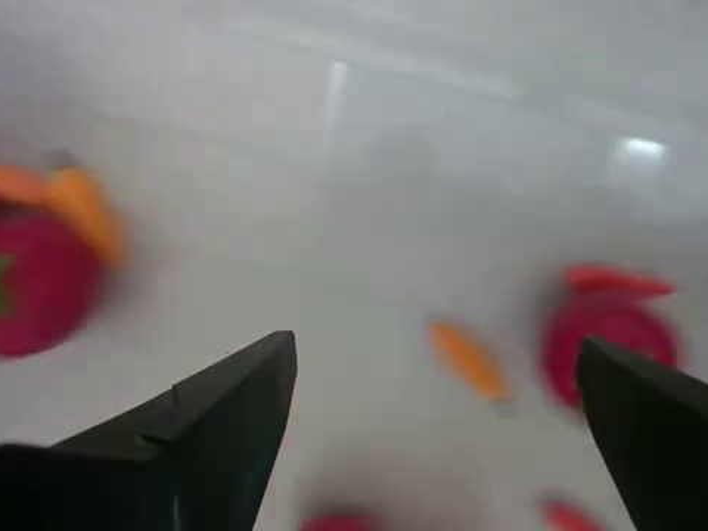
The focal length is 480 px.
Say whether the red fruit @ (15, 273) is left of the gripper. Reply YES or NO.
YES.

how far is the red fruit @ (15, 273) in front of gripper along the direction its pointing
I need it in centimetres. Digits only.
9

